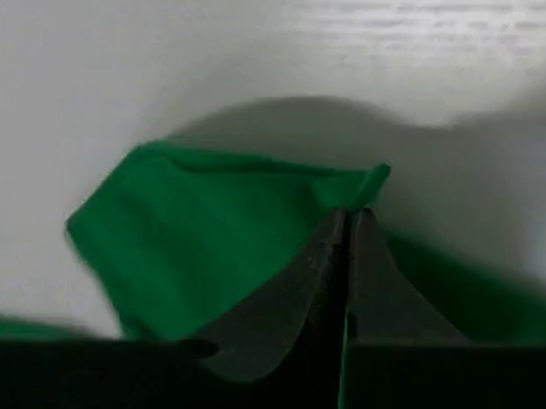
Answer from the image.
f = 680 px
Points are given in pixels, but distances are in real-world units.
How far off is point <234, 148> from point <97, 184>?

64 mm

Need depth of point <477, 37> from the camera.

145 mm

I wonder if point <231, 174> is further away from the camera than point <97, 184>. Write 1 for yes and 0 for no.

0

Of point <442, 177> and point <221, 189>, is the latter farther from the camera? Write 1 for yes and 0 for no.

1

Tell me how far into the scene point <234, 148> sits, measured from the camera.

199 mm

